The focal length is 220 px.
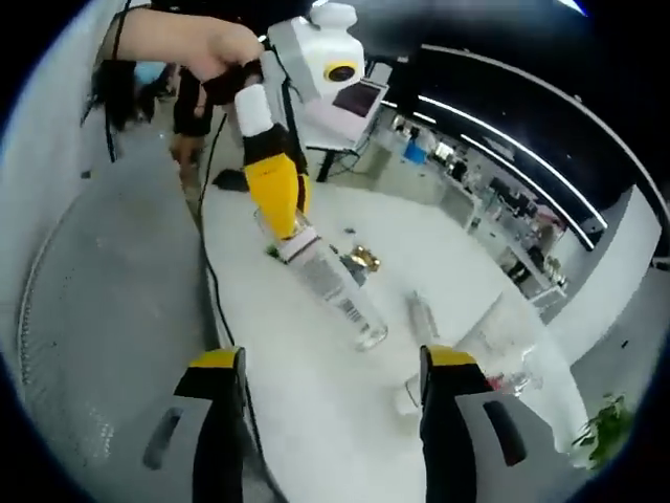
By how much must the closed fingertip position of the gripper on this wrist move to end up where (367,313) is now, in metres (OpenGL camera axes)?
(0.015, 0.011, -0.029)

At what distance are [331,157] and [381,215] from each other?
0.342m

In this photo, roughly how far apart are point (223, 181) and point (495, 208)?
16.431 ft

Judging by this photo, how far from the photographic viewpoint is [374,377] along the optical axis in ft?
0.808

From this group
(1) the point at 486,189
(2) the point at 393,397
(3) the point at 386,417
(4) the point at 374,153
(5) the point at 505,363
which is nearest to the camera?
(5) the point at 505,363

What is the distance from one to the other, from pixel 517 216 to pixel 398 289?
475.9cm

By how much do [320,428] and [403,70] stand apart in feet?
18.429

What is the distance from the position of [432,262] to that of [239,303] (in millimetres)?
508

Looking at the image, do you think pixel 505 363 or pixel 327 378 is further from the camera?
pixel 327 378

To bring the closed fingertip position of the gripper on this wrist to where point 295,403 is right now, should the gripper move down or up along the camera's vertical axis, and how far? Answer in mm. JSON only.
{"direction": "down", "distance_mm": 101}

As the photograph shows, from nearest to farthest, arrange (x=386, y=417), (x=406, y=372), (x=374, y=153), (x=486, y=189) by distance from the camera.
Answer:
(x=386, y=417) < (x=406, y=372) < (x=374, y=153) < (x=486, y=189)

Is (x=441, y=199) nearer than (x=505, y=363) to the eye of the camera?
No

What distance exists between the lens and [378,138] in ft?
10.701

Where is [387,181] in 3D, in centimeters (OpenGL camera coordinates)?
(79.7, 100.4, -297.6)

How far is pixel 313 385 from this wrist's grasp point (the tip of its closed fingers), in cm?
12.9

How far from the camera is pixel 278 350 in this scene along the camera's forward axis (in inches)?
9.10

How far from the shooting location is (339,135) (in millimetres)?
671

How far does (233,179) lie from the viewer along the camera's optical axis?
456 mm

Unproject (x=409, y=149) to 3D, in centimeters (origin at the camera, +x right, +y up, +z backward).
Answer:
(111.1, 146.8, -278.0)

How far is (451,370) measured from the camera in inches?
2.85

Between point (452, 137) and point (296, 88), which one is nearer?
point (296, 88)

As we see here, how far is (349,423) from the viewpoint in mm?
188

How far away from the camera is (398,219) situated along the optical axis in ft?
2.349

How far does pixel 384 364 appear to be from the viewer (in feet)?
0.879

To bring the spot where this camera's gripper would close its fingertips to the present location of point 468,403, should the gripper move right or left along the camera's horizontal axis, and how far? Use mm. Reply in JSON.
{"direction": "right", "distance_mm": 34}

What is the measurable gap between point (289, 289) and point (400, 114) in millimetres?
5482

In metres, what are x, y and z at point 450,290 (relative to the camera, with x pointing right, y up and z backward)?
(0.298, -0.096, -0.494)
